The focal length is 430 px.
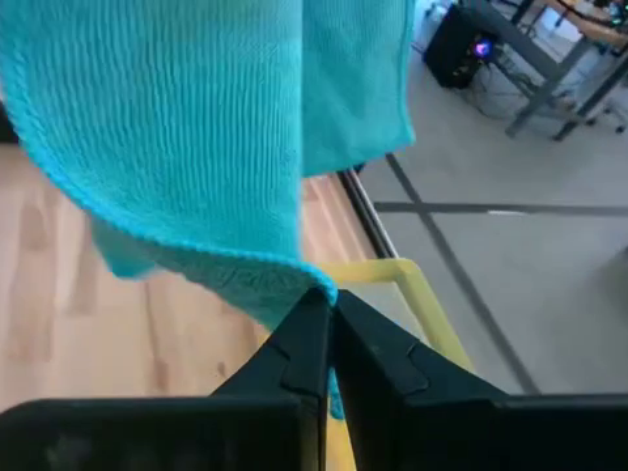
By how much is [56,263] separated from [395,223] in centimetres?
178.4

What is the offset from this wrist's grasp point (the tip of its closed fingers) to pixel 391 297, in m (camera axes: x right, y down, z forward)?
(0.102, 0.069, 0.492)

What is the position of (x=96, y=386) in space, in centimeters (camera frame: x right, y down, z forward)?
(-22.0, 15.2, 42.1)

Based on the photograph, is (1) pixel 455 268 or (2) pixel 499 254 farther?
(2) pixel 499 254

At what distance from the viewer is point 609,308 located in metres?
2.271

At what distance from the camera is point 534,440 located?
3.8 cm

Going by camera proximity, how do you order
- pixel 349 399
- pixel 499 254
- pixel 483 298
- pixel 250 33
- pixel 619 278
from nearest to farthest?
pixel 349 399 < pixel 250 33 < pixel 483 298 < pixel 499 254 < pixel 619 278

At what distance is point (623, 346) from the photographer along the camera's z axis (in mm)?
2112

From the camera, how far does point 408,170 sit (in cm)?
249.0

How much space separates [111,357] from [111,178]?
0.400m

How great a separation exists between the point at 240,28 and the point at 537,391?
1.986 m

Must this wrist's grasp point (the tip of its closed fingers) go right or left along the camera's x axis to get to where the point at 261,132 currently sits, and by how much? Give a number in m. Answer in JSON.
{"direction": "left", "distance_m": 0.022}

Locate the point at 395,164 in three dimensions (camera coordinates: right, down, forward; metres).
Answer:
(0.473, -0.415, 2.494)

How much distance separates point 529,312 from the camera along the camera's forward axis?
6.690 feet

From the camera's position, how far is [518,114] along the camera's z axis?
3379 mm

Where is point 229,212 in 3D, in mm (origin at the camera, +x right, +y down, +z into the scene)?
(-24, -7, 121)

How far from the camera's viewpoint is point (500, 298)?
2.031 meters

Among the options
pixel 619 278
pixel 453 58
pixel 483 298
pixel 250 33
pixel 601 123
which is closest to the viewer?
pixel 250 33

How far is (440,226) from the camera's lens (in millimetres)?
2233

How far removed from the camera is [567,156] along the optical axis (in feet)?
11.058

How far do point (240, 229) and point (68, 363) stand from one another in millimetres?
401

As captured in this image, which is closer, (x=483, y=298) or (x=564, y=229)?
(x=483, y=298)

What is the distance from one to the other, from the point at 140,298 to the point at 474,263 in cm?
191.3

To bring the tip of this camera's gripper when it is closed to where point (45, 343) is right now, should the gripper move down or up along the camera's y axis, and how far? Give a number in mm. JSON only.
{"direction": "down", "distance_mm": 94}

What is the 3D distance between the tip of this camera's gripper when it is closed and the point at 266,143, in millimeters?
50

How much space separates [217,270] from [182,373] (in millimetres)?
394
